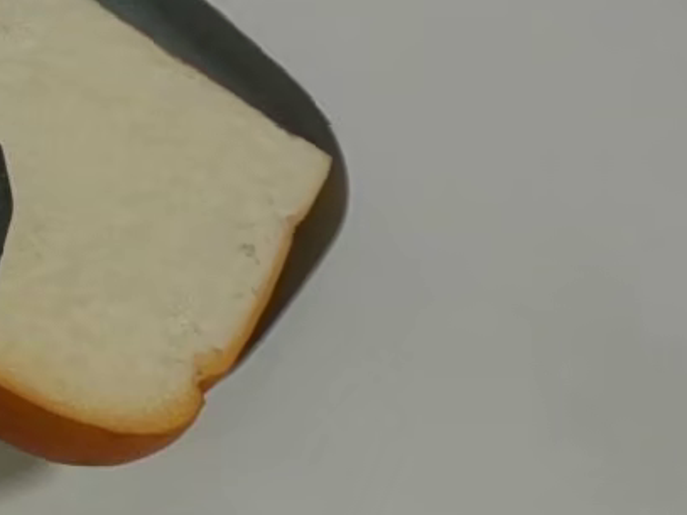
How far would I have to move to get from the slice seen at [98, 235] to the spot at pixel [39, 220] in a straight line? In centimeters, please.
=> 1.4 cm.
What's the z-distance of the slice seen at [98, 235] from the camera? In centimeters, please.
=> 24.8 cm.
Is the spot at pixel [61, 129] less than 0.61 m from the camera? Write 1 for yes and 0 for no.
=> 1
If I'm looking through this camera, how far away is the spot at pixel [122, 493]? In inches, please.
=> 10.6 in.
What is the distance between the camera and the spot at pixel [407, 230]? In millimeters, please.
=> 366 mm.
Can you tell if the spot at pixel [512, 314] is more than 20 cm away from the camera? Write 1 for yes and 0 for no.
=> 1
